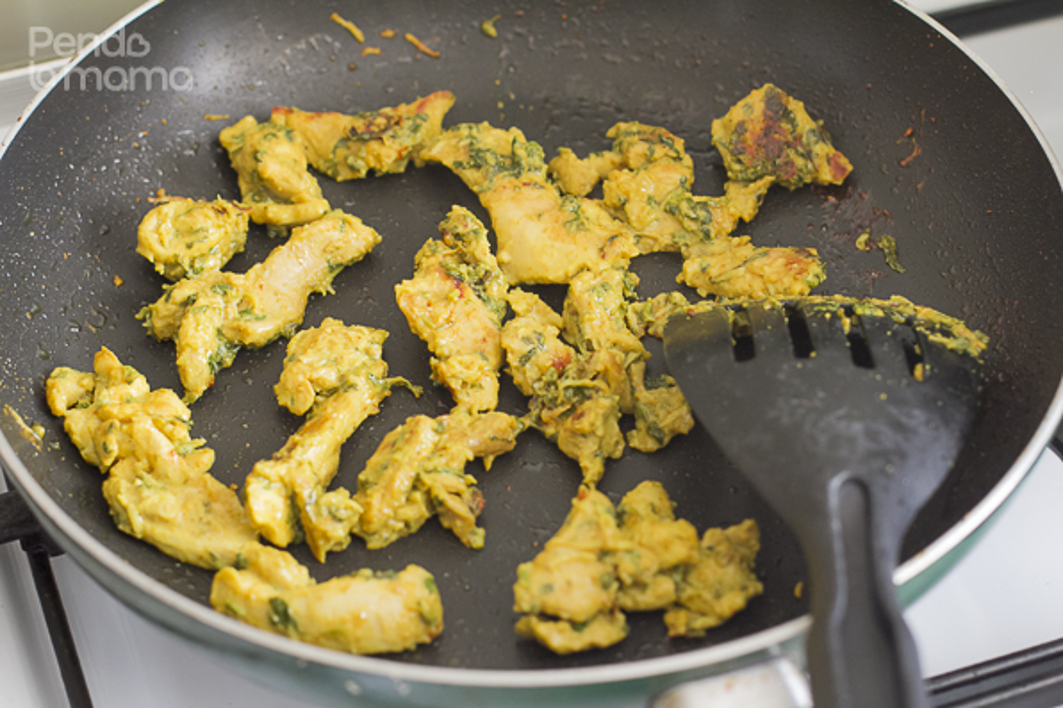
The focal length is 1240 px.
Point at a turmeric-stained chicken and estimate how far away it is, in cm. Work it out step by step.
Location: (632, 573)
Edge pixels: (514, 591), (757, 550)
Apparent size = sqrt((757 - 514)^2 + (591 - 550)^2) = 246 px
Actual size ≈ 6.2 cm
Depth = focal length * actual size / apparent size = 1240 * 6.2 / 246 = 31.3 cm
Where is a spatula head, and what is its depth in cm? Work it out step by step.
Location: (828, 395)
Edge pixels: (667, 359), (967, 427)
Apparent size = sqrt((967 - 667)^2 + (427 - 359)^2) = 308 px
Actual size ≈ 7.7 cm
Depth = focal length * actual size / apparent size = 1240 * 7.7 / 308 = 31.0 cm
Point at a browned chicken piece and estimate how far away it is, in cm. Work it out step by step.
Location: (254, 298)
Edge pixels: (177, 346), (368, 227)
Apparent size = sqrt((368 - 177)^2 + (346 - 227)^2) = 225 px
Actual size ≈ 6.9 cm
Depth = focal length * actual size / apparent size = 1240 * 6.9 / 225 = 38.0 cm
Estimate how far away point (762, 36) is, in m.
0.434
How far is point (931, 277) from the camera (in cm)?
38.1
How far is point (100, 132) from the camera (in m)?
0.398
